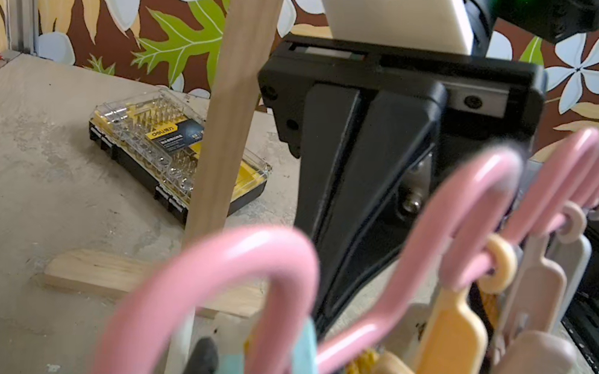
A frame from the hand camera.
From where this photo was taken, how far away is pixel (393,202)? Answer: 15.5cm.
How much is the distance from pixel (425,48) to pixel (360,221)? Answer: 6.6cm.
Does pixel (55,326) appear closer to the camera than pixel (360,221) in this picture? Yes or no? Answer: No.
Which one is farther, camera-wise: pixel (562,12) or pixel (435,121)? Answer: Pixel (562,12).
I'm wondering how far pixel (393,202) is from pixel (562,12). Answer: 13.6cm.
